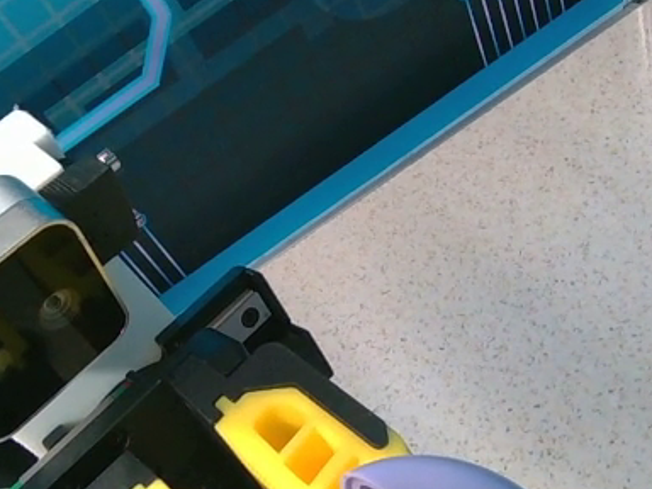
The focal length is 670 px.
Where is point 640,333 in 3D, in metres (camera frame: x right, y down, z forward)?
(0.226, 0.065, 0.500)

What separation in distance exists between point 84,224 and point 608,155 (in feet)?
1.909

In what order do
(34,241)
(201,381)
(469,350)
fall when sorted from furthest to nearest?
(469,350) > (201,381) > (34,241)

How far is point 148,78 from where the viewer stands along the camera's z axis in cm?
64.1

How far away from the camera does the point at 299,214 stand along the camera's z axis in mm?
764

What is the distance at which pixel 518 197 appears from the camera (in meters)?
0.638

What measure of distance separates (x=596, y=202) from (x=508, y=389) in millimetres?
194

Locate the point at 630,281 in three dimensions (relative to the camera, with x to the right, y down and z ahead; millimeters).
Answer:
(232, 29, 532)

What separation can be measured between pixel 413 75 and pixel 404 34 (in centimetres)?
5.0

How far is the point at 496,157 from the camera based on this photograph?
0.687 m

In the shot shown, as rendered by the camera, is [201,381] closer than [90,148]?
Yes

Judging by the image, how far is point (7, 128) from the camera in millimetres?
153

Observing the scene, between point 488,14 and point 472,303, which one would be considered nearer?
point 472,303

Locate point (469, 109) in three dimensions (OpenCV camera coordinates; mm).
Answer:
(157, -148, 764)

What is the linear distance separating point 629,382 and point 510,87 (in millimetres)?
392

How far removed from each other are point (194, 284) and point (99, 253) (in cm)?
61.9

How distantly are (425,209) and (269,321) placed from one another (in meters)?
0.501

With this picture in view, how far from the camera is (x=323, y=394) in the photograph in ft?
0.481

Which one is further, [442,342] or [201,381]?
[442,342]

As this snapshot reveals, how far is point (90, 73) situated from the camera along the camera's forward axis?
61.4 cm

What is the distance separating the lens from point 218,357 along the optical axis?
6.29 inches

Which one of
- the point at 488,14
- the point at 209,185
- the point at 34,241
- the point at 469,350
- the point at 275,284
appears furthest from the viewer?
the point at 488,14

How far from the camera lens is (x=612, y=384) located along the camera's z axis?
48.1 cm
